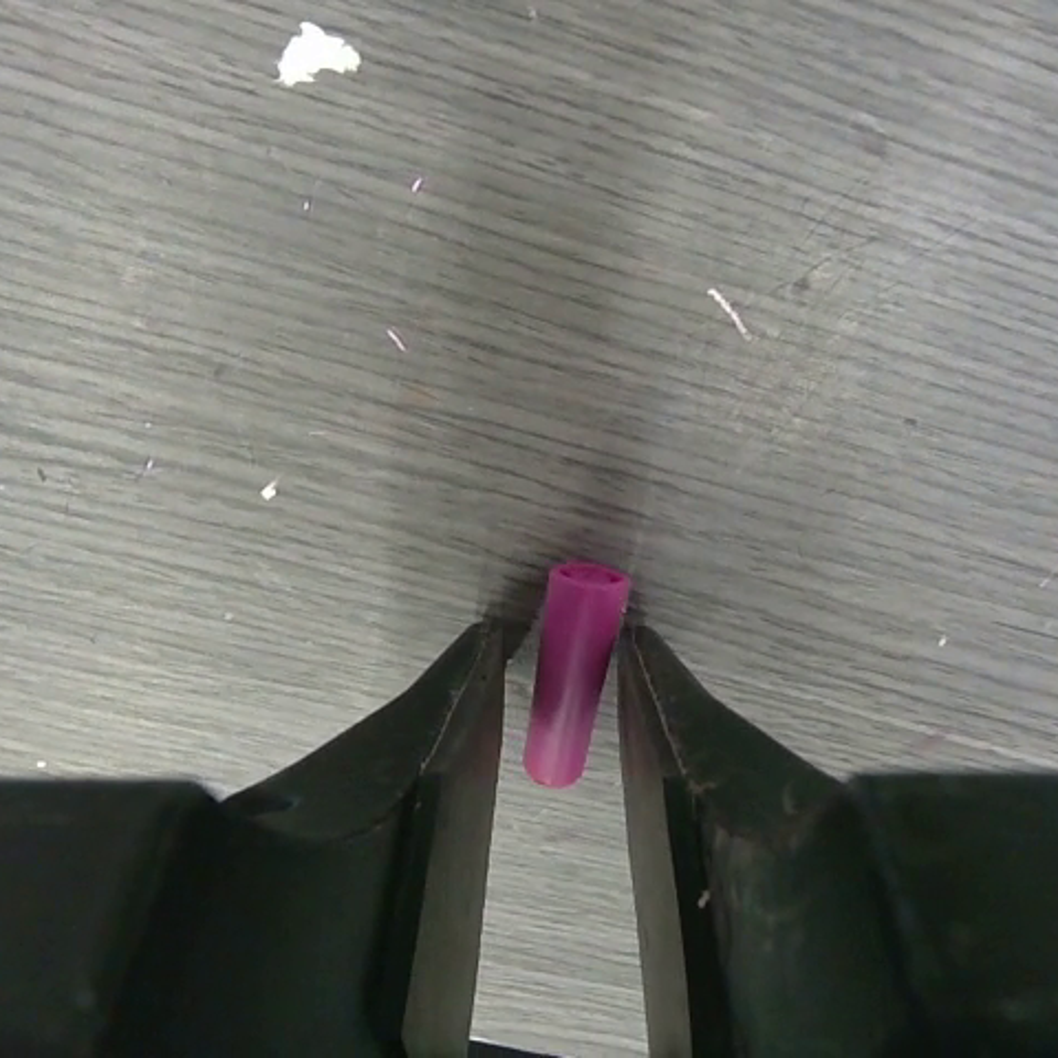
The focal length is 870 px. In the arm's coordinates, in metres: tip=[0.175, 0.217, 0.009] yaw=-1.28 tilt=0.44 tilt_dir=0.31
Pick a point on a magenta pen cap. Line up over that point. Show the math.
Magenta pen cap: at (571, 708)
Spot straight below the gripper: (559, 642)
Error right in the image ≈ 0.002 m
Error up in the image ≈ -0.007 m
Image right, in the arm's axes = (cos(yaw), sin(yaw)) = (cos(-1.28), sin(-1.28)) = (0.287, -0.958)
Image up, in the arm's axes = (-sin(yaw), cos(yaw)) = (0.958, 0.287)
Move = error right · image right + error up · image up = 0.002 · (0.287, -0.958) + (-0.007) · (0.958, 0.287) = (-0.006, -0.004) m
Goal = tip + move = (0.175, 0.217) + (-0.006, -0.004) = (0.169, 0.213) m
Distance to move = √((-0.006)² + (-0.004)²) = 0.007 m
Already lined up (within 0.02 m)? 0.007 < 0.02, so yes
